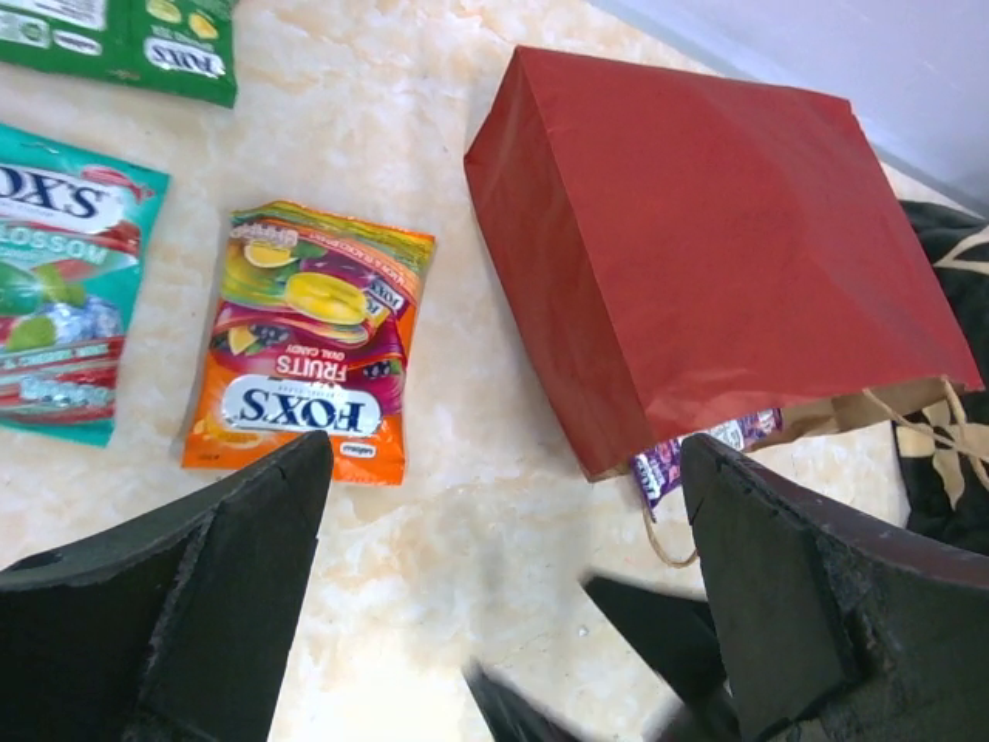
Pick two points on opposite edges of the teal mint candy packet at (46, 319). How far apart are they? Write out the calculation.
Actual span ≈ 16.7 cm
Opposite edges: (21, 429), (85, 150)
Apparent span = √((85 − 21)² + (429 − 150)²) = 286 px
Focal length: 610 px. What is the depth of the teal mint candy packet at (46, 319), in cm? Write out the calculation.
Distance from the camera = focal length × actual span ÷ apparent span = 610 × 16.7 ÷ 286 = 35.6 cm
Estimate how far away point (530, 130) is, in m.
0.374
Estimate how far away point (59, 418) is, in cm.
33.1
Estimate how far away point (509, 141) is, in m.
0.401
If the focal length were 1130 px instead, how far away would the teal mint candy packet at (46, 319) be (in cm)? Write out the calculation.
Distance from the camera = focal length × actual span ÷ apparent span = 1130 × 16.7 ÷ 286 = 66.0 cm
